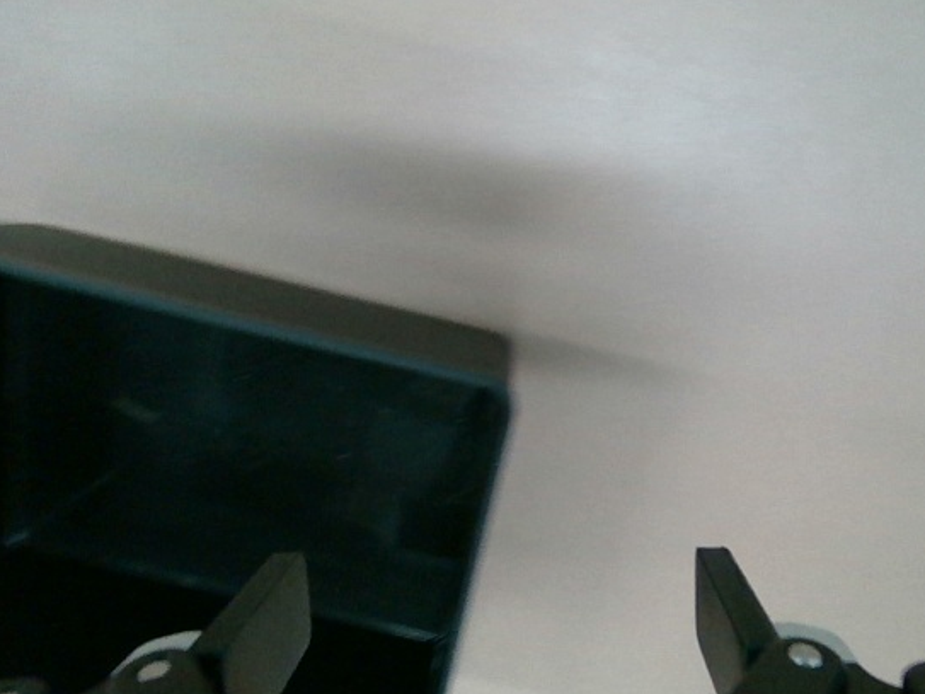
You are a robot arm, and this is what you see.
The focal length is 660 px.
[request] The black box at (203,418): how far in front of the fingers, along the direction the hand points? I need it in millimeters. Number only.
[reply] 252
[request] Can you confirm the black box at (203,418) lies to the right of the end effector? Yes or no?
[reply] no
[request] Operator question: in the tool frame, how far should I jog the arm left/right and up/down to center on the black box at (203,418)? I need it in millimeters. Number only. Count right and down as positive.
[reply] [-204, 32]
